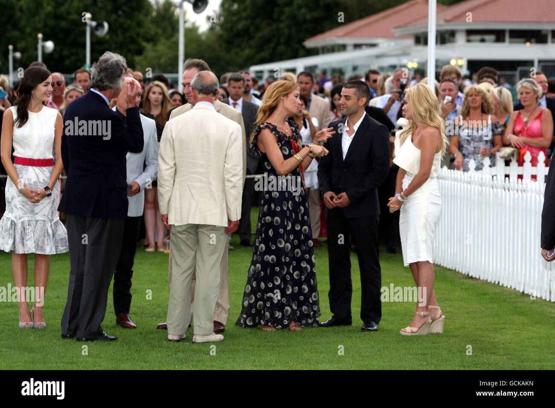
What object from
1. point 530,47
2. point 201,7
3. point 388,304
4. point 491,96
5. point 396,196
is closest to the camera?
point 396,196

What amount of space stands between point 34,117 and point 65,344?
7.01ft

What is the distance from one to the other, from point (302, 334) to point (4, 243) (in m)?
2.86

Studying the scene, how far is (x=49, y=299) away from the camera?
881cm

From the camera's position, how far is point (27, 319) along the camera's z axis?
746cm

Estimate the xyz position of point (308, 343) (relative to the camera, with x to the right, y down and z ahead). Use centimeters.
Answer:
(27, 120, 698)

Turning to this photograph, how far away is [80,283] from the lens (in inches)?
271

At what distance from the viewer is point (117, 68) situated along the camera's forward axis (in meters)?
6.69

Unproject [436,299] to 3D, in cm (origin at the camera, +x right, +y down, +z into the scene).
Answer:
(176, 106, 902)

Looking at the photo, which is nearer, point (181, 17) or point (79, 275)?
point (79, 275)

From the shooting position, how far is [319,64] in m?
55.5

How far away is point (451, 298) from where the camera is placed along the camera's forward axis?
30.1 feet

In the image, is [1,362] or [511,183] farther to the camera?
[511,183]

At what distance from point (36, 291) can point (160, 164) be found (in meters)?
1.81

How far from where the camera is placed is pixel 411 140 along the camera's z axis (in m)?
7.36

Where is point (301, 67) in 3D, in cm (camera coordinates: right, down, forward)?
(168, -972, 5781)

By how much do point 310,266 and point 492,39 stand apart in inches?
1889

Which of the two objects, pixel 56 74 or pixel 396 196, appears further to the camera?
pixel 56 74

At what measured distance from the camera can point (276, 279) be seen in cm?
743

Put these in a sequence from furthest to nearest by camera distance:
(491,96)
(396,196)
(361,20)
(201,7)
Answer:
(361,20), (201,7), (491,96), (396,196)

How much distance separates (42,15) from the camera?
6209 cm

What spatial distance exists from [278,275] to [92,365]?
2.03 metres

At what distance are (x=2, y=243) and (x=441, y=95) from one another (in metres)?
7.22
